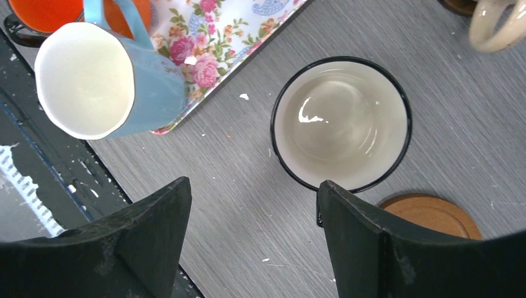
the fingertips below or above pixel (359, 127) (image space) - below
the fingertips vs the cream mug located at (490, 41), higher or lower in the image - lower
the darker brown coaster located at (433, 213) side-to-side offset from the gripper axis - right by 6.7in
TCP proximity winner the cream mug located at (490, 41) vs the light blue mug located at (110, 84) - the light blue mug
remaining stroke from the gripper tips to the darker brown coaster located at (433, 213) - 1.4in
